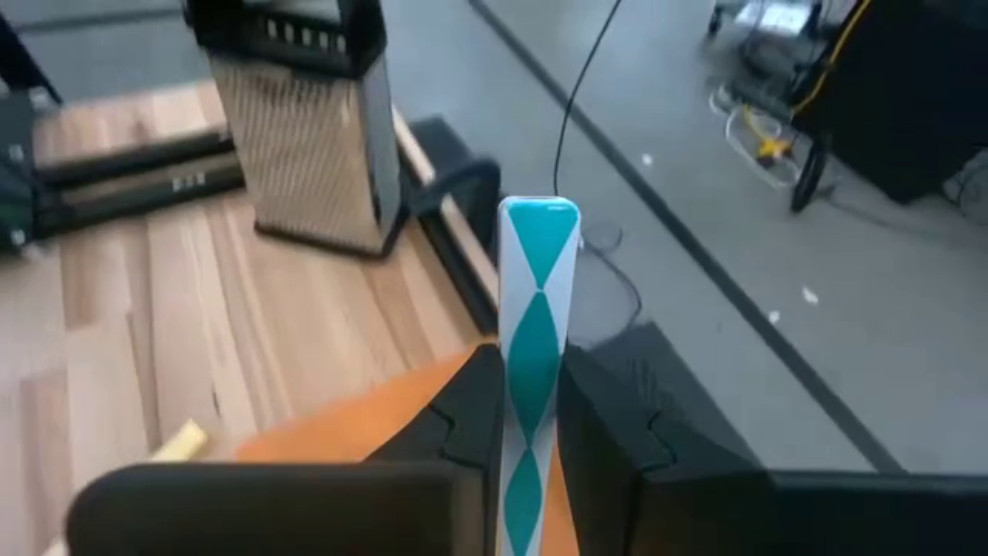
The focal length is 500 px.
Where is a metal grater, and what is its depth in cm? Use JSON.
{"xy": [300, 71], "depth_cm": 32.2}
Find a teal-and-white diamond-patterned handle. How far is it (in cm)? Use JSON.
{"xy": [536, 218], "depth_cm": 8.9}
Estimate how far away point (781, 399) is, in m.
1.359
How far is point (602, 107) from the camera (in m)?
2.052
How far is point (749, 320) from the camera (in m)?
1.499
